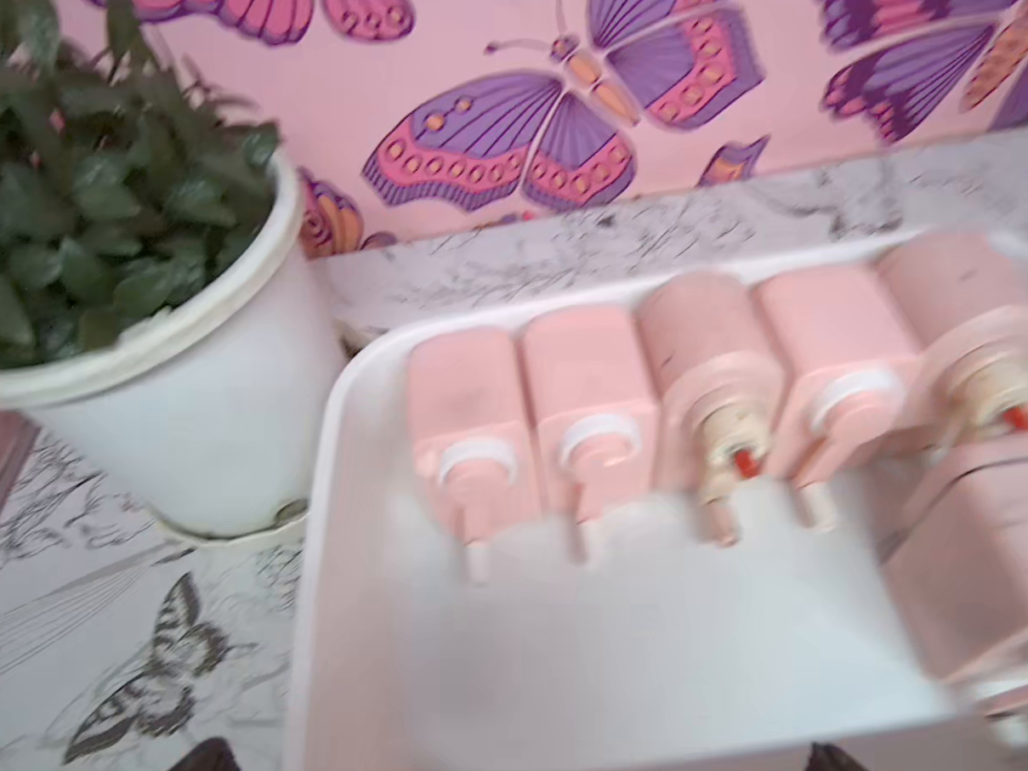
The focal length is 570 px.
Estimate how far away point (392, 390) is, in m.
0.296
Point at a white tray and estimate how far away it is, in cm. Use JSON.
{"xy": [551, 734], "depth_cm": 24.2}
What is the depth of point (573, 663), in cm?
25.6
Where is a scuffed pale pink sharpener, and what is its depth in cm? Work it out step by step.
Pixel: (466, 402)
Edge pixels: (414, 465), (531, 446)
Span in the image = √((531 - 414)² + (465 - 446)²) = 119 px
Actual span ≈ 5.1 cm
Distance from the camera = focal length · actual span / span in the image = 570 · 5.1 / 119 = 24.4 cm
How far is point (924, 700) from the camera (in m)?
0.232
